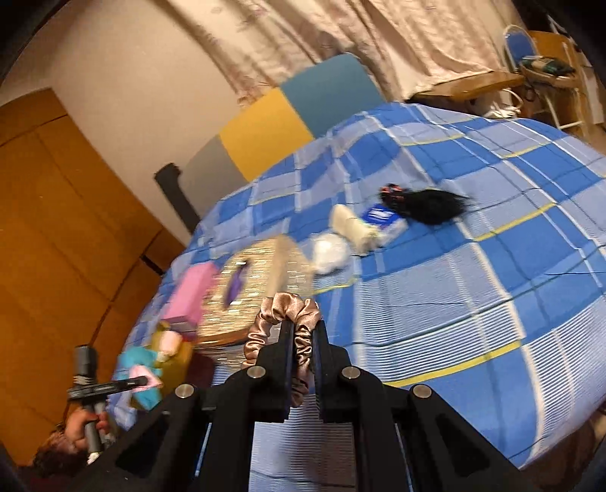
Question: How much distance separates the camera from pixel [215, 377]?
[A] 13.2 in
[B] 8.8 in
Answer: [A] 13.2 in

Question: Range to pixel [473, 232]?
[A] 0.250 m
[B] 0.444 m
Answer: [A] 0.250 m

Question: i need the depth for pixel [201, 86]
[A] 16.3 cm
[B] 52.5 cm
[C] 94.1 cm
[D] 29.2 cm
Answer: [C] 94.1 cm

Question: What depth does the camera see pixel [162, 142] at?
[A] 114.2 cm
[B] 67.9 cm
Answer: [A] 114.2 cm

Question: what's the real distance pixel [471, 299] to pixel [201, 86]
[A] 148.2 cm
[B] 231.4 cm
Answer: [A] 148.2 cm

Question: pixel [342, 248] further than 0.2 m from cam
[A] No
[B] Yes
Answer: [B] Yes

